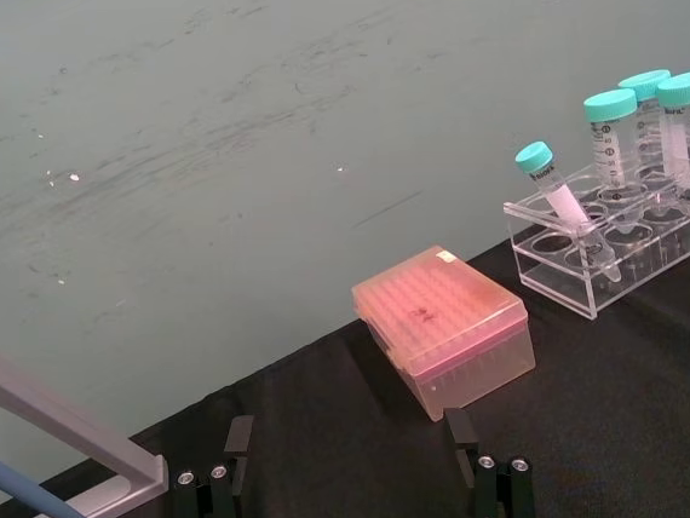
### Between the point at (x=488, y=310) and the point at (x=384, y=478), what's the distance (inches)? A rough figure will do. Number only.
5

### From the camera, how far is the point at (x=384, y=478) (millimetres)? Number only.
287

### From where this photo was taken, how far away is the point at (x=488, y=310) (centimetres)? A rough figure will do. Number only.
30

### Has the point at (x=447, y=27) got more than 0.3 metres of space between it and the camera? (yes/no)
yes

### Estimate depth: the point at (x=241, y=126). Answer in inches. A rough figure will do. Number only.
24

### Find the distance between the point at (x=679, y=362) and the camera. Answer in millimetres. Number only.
287

